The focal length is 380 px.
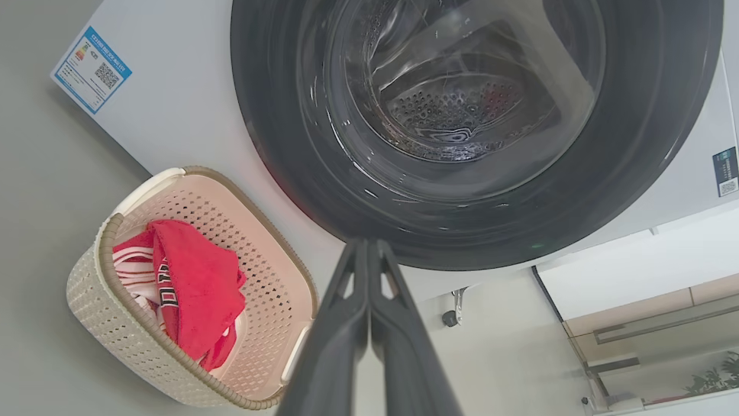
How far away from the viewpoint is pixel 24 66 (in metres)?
0.446

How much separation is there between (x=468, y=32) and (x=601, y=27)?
0.401ft

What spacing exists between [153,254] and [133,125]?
171 mm

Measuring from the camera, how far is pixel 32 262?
38.5 centimetres

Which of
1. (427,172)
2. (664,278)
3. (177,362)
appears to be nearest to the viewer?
(177,362)

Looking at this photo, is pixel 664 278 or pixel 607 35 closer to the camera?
pixel 607 35

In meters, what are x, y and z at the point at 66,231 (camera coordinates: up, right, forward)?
(-0.028, -0.353, 0.423)

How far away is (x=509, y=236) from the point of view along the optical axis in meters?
0.427

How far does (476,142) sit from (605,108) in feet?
0.446

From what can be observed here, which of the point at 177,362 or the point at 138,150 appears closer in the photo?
the point at 177,362

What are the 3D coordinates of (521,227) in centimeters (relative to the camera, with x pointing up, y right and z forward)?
(-2.3, 16.9, 42.2)

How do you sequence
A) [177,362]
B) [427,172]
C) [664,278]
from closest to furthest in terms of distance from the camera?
[177,362], [427,172], [664,278]

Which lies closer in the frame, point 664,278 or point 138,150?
point 138,150

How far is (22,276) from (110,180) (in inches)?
6.34

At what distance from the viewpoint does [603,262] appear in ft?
10.486

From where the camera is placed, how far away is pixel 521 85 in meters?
0.402

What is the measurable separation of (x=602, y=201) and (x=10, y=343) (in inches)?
23.29

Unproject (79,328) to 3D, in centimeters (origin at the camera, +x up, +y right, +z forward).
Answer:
(-13.2, -31.4, 39.9)

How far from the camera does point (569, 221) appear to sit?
1.306 ft

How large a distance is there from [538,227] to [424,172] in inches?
5.72

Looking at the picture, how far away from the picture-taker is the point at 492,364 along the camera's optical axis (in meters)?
1.530

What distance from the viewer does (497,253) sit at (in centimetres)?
43.3

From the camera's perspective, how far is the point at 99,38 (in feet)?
1.322
